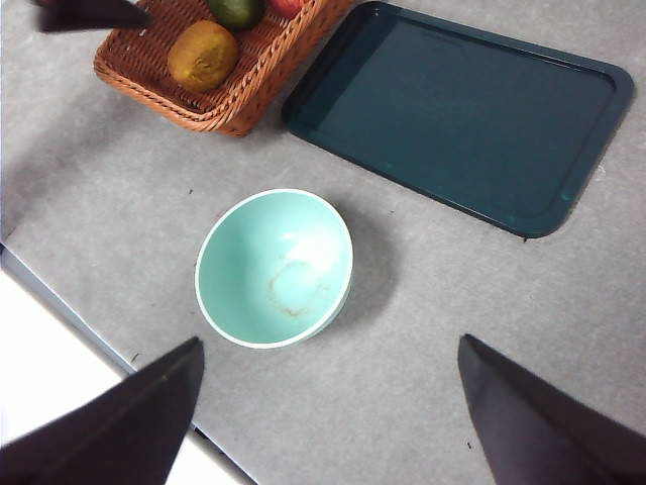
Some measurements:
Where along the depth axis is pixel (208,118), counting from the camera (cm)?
38.9
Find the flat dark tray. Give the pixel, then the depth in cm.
(459,115), 39.1 cm
